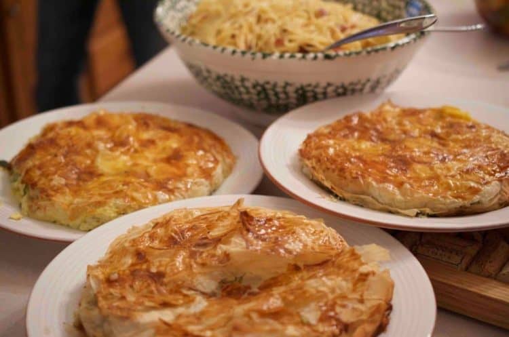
Input: What's the depth to the point at column 71, row 273? I need it in cm.
Output: Roughly 79.9 cm.
Input: What's the depth to the metal utensil @ column 403, row 29? I need it in cm.
Output: Roughly 98.2 cm.
Input: What's the depth to the point at column 169, row 277? I need it in cm.
Output: Roughly 75.8 cm.
Input: What's the depth to the savory phyllo pie @ column 115, row 166? I need it in cm.
Output: Roughly 95.5 cm.
Input: What's the depth to the point at column 240, row 162? I need it in cm.
Output: Roughly 99.0 cm.
Input: What's the depth to the point at column 279, row 284? I need it in cm.
Output: Roughly 75.8 cm.
Input: What is the true 3D distance from the savory phyllo pie @ column 115, row 166 to the metal utensil @ column 403, row 29? I need it in cm.
Output: Roughly 34.2 cm.
